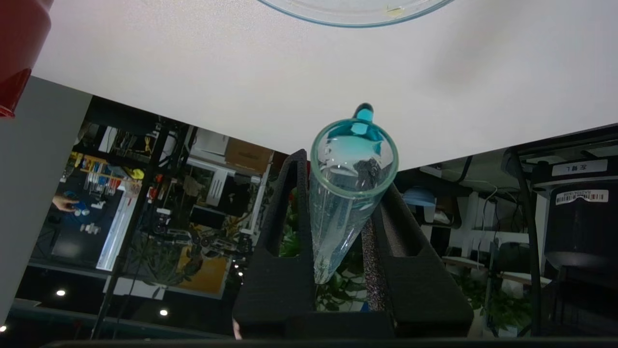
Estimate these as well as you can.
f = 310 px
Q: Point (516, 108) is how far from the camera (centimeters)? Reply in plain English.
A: The camera is separated from point (516, 108) by 20.5 cm.
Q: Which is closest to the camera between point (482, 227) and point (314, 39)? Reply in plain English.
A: Of point (482, 227) and point (314, 39), the lower depth value goes to point (314, 39).
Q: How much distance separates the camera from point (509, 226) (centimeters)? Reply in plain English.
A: Measured from the camera, point (509, 226) is 282.7 cm away.
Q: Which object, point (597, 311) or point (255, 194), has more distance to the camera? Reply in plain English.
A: Of the pair point (597, 311) and point (255, 194), the one farther out is point (255, 194).
